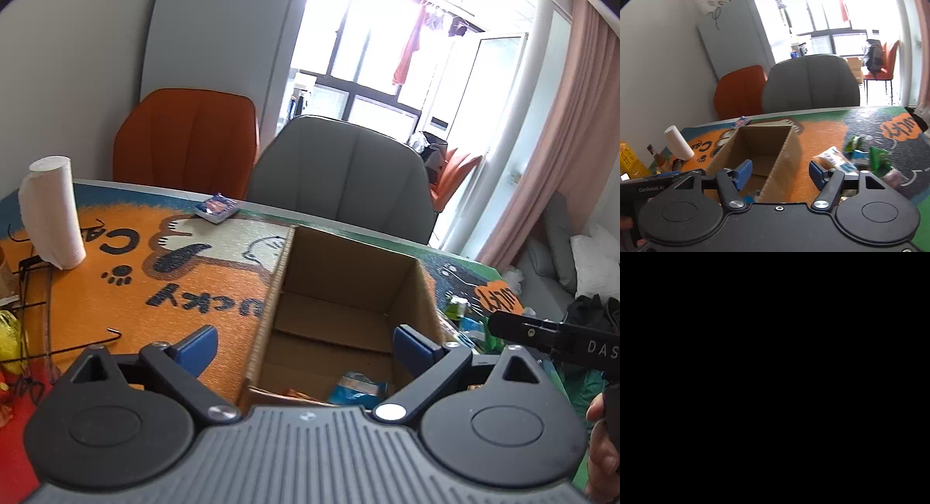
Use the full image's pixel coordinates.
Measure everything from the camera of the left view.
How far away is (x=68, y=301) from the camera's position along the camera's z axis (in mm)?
263

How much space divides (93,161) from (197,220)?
2.029 ft

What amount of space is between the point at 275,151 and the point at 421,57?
2.96 meters

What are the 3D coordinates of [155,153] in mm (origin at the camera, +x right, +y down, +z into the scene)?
(-461, -327, 747)

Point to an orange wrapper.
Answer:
(291, 391)

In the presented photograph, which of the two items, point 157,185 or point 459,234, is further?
point 459,234

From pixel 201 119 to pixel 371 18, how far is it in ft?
9.12

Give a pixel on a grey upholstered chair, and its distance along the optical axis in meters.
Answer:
(341,174), 0.722 meters

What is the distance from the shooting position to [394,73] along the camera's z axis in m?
2.08

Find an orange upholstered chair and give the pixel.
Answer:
(186, 142)

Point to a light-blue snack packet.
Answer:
(357, 390)

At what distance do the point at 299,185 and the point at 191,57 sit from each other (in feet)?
1.97

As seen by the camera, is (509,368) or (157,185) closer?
(509,368)

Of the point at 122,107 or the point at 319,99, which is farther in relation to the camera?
the point at 319,99

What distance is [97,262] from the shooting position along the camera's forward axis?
1.068ft

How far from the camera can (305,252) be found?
1.113 feet

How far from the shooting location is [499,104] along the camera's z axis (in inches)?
57.98

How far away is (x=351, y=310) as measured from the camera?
0.37m

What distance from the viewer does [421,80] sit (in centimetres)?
258.4

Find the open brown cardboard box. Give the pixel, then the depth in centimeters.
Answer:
(424, 294), 28.5 centimeters

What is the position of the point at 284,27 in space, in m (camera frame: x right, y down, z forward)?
(-0.069, -0.720, 0.678)

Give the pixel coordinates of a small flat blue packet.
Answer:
[217,208]

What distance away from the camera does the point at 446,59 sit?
2.28 metres
